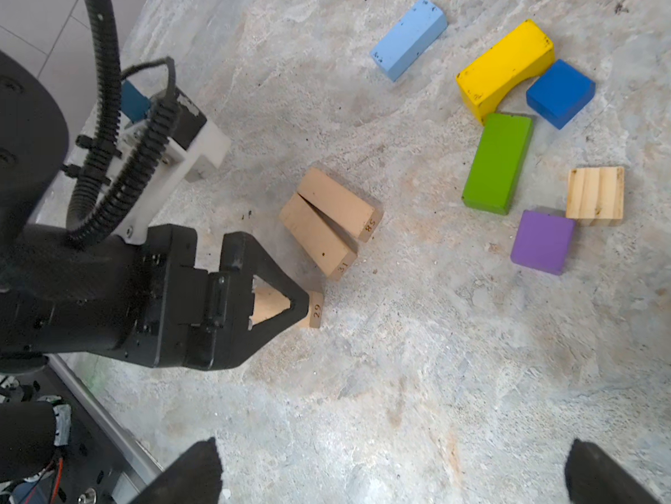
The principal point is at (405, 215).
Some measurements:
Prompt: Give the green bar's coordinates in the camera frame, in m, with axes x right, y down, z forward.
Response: (0.076, -0.068, 0.248)

